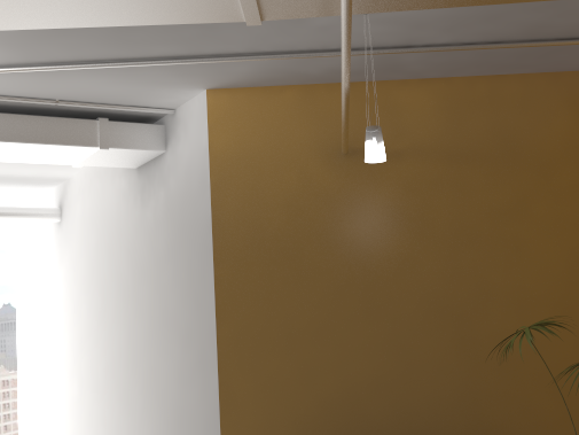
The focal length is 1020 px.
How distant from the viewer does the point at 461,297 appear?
389 inches

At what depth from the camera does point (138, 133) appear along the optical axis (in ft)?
36.6

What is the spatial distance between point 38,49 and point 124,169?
374 cm

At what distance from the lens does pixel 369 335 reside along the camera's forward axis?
32.4 ft

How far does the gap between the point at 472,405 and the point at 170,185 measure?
4001mm

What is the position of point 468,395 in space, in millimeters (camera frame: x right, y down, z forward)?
(1736, 1727, 9752)

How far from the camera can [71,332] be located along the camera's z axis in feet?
47.3

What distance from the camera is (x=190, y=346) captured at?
1054cm

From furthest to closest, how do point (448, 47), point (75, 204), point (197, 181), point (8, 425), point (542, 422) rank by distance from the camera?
point (8, 425), point (75, 204), point (197, 181), point (542, 422), point (448, 47)

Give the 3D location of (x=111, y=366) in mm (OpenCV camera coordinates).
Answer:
(-2181, 1844, 12810)

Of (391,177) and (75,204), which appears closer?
(391,177)

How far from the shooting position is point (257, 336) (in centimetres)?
994

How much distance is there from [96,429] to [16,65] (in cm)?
570

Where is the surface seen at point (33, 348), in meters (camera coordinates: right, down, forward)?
(-3.96, 2.04, 16.26)

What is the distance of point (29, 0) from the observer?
21.0 feet

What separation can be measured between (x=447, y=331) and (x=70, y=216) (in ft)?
21.9

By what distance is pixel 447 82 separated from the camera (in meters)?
10.2

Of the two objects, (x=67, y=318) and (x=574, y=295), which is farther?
(x=67, y=318)

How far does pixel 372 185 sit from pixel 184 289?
228 cm

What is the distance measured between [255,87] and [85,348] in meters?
5.22

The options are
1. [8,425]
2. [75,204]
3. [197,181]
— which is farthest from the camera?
[8,425]

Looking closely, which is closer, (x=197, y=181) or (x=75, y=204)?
(x=197, y=181)

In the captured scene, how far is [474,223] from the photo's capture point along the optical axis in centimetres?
998
